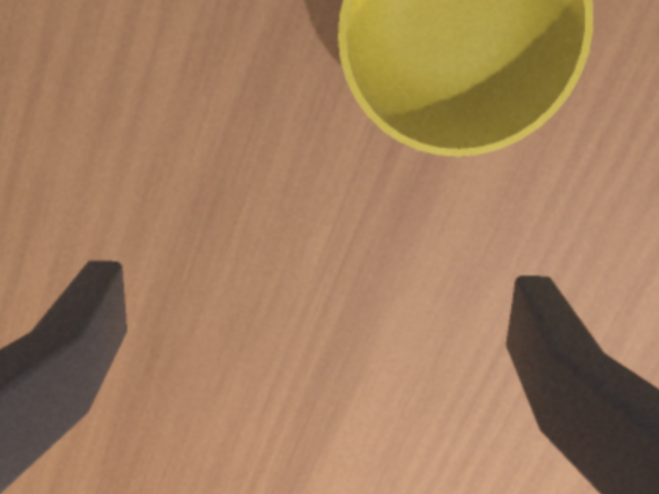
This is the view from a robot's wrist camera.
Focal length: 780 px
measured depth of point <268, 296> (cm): 37.2
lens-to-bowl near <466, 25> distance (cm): 32.0
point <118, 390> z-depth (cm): 39.2
